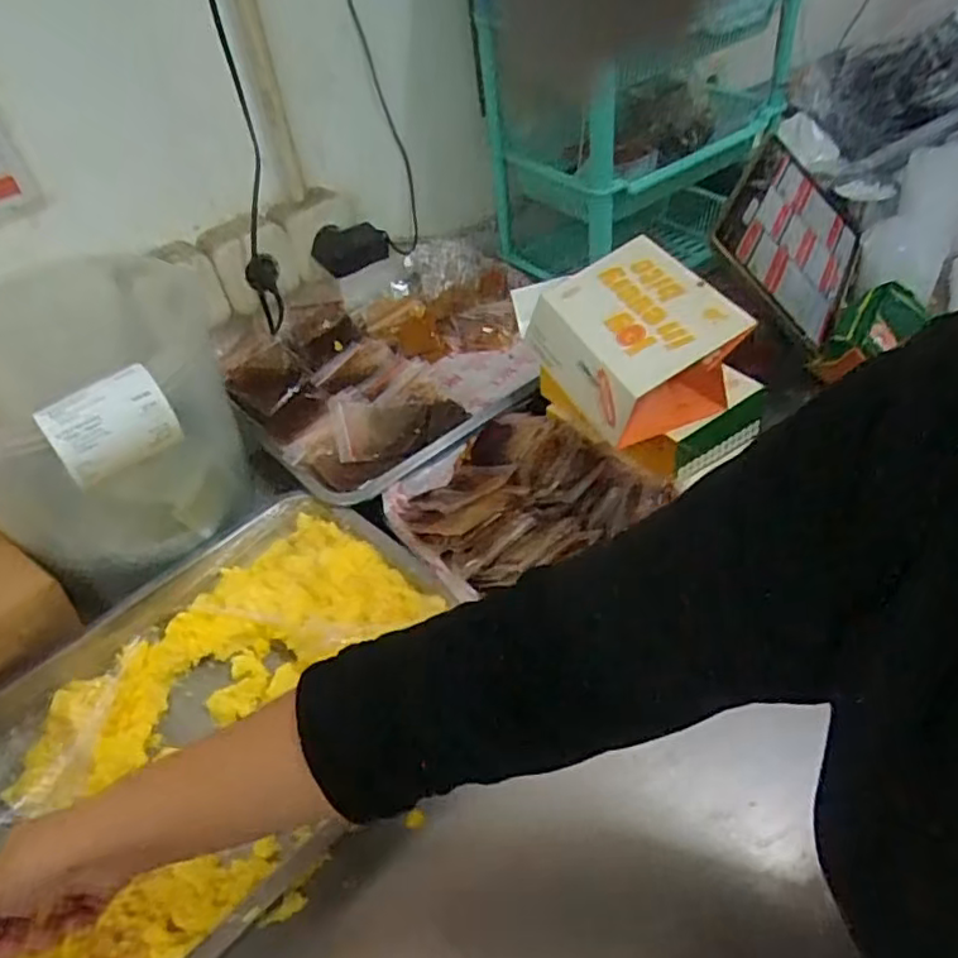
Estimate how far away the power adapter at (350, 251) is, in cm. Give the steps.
Endpoints: (311, 251), (390, 251)
True size ≈ 8.5 cm
Size in pixels = 390 - 311 = 79 px
Focal length ≈ 750 px
Depth = focal length · true size / size in pixels = 750 · 8.5 / 79 = 80.7 cm
